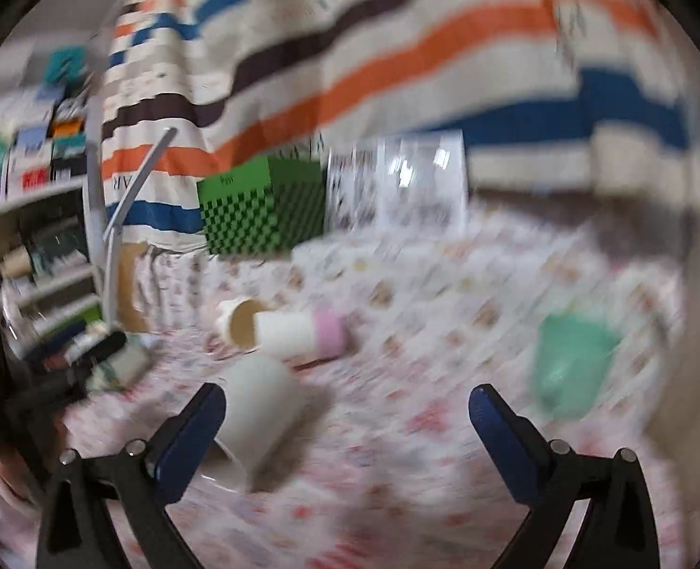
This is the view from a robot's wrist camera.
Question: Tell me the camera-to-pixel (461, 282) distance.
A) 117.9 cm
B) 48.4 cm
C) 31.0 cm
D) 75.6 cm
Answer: C

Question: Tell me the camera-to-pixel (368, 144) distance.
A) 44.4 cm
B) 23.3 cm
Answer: A

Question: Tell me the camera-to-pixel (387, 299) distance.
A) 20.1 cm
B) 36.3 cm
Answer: B

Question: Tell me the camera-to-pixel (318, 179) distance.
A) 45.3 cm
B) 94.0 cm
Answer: A

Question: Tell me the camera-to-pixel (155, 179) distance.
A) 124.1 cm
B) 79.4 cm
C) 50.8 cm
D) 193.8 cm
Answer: C

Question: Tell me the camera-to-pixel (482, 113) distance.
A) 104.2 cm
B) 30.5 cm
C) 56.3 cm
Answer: B

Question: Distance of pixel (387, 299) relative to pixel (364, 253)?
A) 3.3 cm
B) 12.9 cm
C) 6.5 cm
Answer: C

